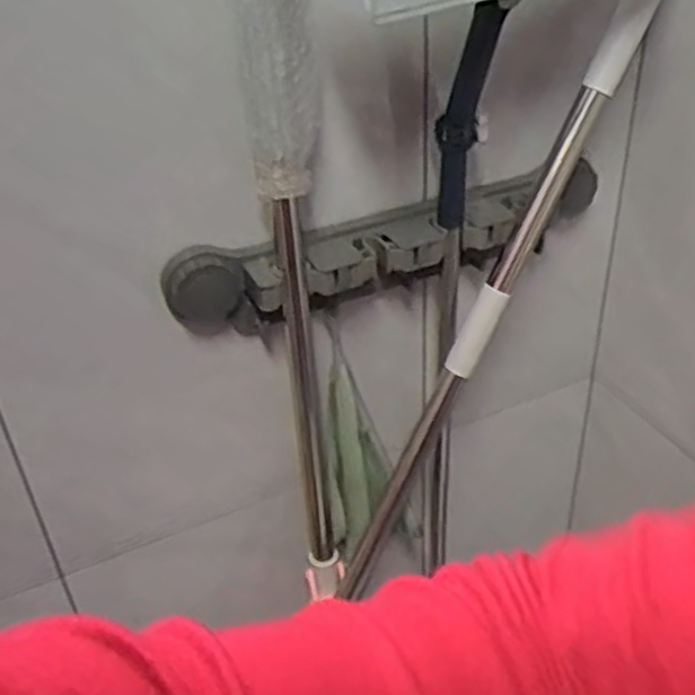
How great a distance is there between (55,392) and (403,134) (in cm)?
39.9

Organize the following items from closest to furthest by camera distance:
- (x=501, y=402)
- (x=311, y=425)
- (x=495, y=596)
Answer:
(x=495, y=596)
(x=311, y=425)
(x=501, y=402)

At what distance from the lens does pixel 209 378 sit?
2.555 ft

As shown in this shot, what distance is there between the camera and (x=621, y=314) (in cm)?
93.5

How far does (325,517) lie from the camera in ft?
2.864

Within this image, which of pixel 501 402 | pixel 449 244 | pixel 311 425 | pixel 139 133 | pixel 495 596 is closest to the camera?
pixel 495 596

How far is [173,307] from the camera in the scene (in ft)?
2.279

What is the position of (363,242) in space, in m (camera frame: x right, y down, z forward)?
(0.014, -0.092, 0.706)

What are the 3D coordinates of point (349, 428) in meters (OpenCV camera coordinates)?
(0.002, 0.081, 0.823)

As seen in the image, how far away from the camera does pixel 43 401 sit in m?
0.694

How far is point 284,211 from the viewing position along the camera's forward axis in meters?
0.650

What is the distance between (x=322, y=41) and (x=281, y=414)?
38.5 cm

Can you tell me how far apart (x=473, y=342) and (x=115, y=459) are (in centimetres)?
36.1

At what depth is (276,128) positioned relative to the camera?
60.7 centimetres

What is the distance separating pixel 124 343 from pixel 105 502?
0.199 m

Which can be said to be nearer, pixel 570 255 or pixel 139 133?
pixel 139 133

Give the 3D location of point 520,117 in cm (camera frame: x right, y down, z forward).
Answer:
(16.8, -22.3, 78.7)

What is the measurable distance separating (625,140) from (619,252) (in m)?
0.127

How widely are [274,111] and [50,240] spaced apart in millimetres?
214

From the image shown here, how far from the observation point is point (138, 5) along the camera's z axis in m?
0.596

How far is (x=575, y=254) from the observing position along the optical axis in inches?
35.20

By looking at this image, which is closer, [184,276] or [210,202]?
[184,276]
